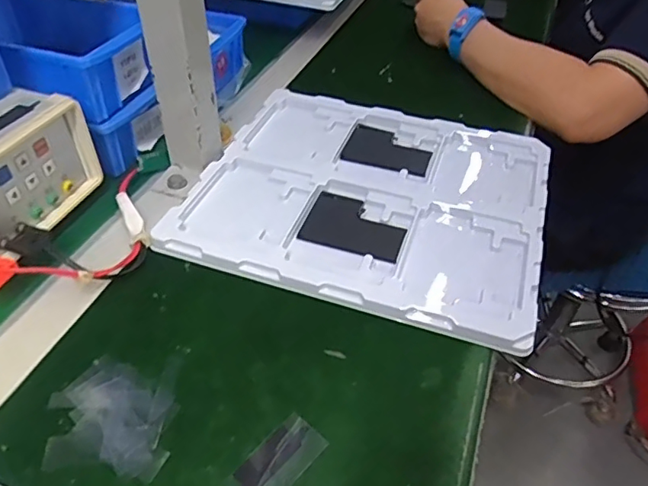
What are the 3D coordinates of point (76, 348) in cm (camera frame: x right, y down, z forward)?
(-17.9, 7.6, 38.5)

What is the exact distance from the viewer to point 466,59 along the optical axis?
2.260 ft

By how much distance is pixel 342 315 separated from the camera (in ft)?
1.339

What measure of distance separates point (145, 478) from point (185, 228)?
21.1 centimetres

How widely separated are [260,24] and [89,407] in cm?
60.5

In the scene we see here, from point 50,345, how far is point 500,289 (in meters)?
0.344

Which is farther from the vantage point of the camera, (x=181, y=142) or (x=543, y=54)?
(x=543, y=54)

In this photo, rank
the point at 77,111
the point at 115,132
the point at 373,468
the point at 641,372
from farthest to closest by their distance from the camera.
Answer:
the point at 641,372 > the point at 115,132 > the point at 77,111 > the point at 373,468

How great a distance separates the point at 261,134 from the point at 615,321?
3.138 feet

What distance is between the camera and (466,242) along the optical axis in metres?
0.474

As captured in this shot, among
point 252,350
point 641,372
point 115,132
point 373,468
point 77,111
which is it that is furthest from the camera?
point 641,372

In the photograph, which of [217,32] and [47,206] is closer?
[47,206]

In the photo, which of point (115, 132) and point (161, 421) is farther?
point (115, 132)

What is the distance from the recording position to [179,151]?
1.710 ft

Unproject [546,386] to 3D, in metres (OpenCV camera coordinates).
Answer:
(0.456, 0.295, 1.092)

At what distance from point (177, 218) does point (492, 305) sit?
27.6cm

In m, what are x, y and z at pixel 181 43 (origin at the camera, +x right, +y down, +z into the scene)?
(-0.118, -0.164, 0.439)

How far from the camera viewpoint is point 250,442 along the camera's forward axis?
1.118ft

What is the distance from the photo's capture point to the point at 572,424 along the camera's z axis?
111.0 centimetres

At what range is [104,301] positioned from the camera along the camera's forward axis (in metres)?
0.417

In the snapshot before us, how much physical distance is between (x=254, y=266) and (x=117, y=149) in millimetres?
192

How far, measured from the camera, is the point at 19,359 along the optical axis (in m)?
0.377

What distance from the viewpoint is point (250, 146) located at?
1.820 ft
